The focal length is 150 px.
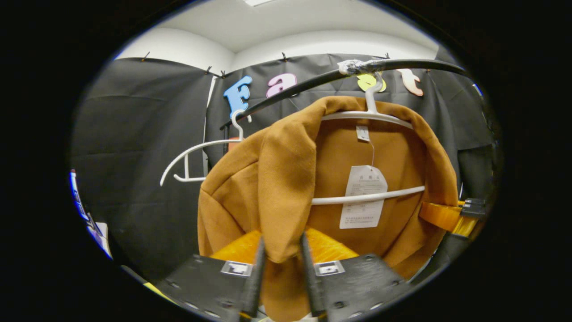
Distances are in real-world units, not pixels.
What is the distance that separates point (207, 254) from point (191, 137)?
0.90 metres

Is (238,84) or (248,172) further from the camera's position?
(238,84)

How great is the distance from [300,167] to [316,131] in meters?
0.04

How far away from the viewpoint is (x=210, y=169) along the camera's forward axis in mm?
895

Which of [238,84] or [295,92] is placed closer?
[295,92]

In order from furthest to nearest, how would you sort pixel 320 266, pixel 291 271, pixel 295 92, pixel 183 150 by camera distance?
pixel 183 150
pixel 295 92
pixel 291 271
pixel 320 266

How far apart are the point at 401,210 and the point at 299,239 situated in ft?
0.44

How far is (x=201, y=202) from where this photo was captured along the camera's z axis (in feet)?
0.42

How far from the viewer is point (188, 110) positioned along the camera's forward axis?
750mm

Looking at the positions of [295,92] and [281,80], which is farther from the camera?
[281,80]

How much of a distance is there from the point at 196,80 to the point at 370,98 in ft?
3.89

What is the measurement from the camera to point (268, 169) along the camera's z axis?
111 millimetres

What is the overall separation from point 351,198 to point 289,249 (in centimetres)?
8.2

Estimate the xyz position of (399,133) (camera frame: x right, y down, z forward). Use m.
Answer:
(0.131, -0.039, 0.120)

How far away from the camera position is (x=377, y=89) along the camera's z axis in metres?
0.12

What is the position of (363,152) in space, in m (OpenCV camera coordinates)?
(0.080, -0.013, 0.128)

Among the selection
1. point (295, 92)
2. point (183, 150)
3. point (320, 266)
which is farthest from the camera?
point (183, 150)

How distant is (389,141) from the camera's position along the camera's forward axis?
0.12m

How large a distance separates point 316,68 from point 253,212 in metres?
0.94

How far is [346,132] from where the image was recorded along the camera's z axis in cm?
12.9

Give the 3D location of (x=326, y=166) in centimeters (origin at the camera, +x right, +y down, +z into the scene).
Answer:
(4.1, 0.4, 13.4)

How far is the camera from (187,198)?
73.4 centimetres

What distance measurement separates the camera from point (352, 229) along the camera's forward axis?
0.441ft
